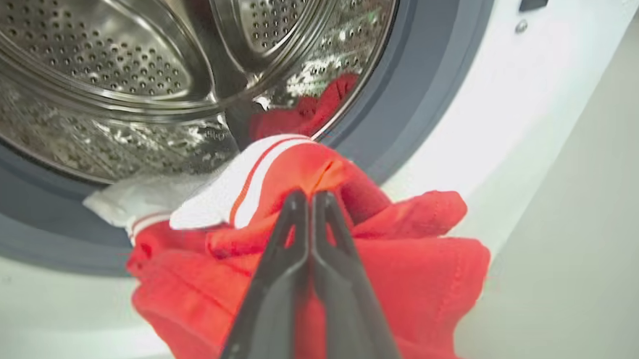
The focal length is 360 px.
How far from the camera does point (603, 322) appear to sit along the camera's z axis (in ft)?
1.801

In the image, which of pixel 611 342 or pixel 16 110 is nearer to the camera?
pixel 16 110

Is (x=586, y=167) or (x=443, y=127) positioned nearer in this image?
(x=443, y=127)

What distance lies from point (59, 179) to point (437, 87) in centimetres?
27.0

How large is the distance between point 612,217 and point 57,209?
862 millimetres

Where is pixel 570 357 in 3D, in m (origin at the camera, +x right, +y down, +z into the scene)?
(0.370, 0.264, 0.518)

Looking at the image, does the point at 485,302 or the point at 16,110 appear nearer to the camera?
the point at 16,110

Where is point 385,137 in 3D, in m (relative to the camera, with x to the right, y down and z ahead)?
(0.057, -0.037, 0.315)

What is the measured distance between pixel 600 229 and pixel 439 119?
592 mm

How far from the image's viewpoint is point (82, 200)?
22.3 centimetres

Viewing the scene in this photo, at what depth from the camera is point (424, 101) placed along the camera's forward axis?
0.290 metres

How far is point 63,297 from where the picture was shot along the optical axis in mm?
255

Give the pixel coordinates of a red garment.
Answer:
(415,269)

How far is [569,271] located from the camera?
0.613 metres

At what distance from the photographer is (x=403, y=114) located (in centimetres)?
30.6

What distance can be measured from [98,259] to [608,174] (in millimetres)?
926

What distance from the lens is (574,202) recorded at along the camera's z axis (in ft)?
2.333

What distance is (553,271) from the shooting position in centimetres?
61.5
